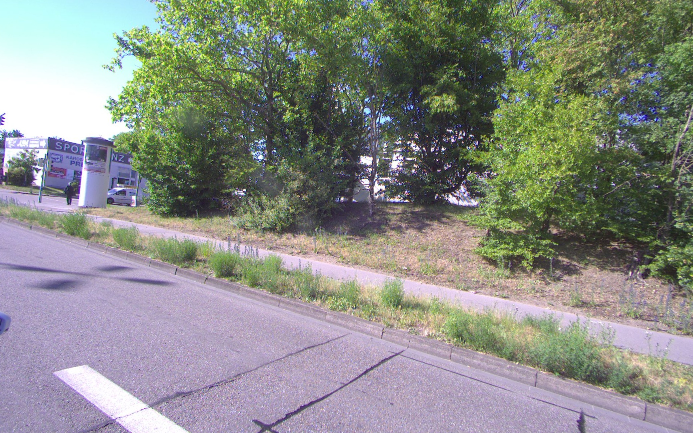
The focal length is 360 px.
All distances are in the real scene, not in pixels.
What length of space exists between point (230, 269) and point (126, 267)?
262 centimetres

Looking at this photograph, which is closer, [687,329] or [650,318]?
[687,329]

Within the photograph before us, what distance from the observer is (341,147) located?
16149mm

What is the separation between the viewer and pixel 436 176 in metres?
15.2

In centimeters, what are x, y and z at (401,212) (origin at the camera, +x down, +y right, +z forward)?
(-16, 227, 1474)

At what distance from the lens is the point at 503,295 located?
8262 millimetres

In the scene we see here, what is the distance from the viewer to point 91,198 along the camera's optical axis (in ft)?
68.7

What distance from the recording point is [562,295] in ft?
27.3

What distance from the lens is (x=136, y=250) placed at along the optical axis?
9.29 metres

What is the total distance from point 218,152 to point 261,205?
416 centimetres

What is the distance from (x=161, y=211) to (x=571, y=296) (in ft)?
55.4

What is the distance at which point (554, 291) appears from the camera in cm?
851

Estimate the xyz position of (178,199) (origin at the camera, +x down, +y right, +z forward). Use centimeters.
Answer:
(-76, -770, 1650)

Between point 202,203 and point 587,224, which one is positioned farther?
point 202,203

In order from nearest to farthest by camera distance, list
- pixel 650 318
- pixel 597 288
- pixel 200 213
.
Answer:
pixel 650 318
pixel 597 288
pixel 200 213

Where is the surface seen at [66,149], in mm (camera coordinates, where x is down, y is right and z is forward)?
(-8272, -36355, 46893)

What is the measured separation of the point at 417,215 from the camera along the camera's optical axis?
560 inches

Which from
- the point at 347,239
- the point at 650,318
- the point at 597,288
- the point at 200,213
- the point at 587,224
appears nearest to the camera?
the point at 650,318

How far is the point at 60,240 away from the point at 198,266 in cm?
587

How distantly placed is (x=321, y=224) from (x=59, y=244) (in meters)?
8.01

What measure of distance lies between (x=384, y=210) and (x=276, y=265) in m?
7.78

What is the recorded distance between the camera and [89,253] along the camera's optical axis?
29.7 ft

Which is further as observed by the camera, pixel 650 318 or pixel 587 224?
pixel 587 224
